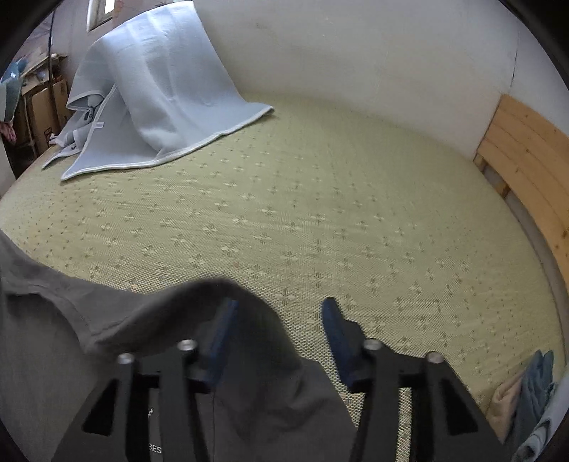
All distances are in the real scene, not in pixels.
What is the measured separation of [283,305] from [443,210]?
35.0cm

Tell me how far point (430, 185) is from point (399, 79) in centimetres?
51.7

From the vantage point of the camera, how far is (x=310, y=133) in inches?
17.31

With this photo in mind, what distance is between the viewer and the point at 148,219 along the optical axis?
0.744 feet

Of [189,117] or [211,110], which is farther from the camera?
[211,110]

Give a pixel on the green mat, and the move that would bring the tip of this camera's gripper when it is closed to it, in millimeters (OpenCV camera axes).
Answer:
(320, 220), offset (46, -66, 125)

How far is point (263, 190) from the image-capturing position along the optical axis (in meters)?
0.28

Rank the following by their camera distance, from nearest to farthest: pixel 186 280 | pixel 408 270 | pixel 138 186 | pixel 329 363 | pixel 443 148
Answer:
pixel 329 363
pixel 186 280
pixel 408 270
pixel 138 186
pixel 443 148

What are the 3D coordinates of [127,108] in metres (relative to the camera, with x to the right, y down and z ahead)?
(-0.351, -0.316, 0.334)

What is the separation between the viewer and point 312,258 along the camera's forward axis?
0.713ft

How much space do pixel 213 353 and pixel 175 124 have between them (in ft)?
1.43

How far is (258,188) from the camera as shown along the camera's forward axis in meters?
0.28

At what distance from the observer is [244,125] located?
0.43 m

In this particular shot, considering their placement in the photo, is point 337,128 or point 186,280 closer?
point 186,280

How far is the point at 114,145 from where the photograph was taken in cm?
32.4

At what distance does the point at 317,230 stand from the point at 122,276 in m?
0.21

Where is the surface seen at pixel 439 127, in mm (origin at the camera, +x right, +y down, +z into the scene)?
(653, -487, 622)

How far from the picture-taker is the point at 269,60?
0.56 meters
